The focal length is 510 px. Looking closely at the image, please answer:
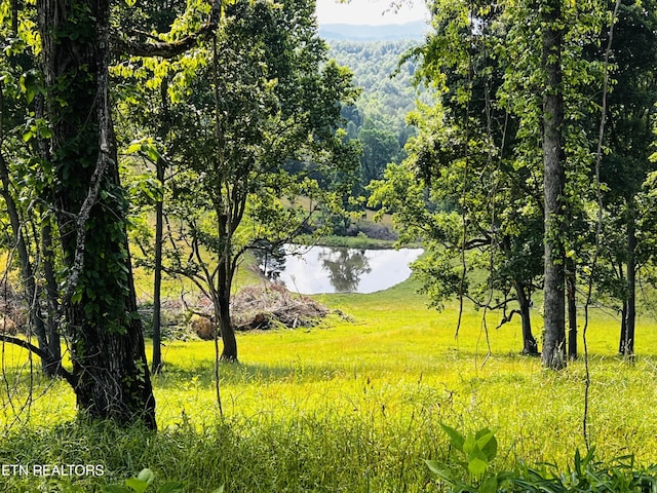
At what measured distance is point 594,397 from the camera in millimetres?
6258

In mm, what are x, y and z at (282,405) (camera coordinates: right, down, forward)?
(-461, 1599, 5176)

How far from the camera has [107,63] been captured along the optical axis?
4.23 metres

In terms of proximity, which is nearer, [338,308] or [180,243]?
[180,243]

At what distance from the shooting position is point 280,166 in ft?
52.7

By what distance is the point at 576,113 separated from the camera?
917cm

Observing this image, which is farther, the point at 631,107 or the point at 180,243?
the point at 180,243

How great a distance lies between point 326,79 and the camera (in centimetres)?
1526

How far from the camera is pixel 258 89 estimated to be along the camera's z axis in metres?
12.7

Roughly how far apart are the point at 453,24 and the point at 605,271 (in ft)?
39.8

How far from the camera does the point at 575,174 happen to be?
9.05 m

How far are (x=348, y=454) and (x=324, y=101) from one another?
12.7 meters

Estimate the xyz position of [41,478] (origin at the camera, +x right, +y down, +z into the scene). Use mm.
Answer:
(-1739, 1403, 3111)

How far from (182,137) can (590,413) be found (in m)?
9.95

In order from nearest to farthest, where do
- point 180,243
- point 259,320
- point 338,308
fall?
point 180,243 → point 259,320 → point 338,308

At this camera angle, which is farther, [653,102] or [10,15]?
[653,102]

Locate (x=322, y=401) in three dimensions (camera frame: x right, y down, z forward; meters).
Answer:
(-0.07, 1.78, 5.93)

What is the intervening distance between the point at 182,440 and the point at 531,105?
8.05 metres

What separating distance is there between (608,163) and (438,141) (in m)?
4.41

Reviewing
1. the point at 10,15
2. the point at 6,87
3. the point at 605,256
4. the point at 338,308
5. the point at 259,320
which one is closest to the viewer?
the point at 6,87

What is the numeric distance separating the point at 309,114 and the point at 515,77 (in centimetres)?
672

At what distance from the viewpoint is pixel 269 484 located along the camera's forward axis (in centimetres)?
325

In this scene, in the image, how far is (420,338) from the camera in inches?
1043
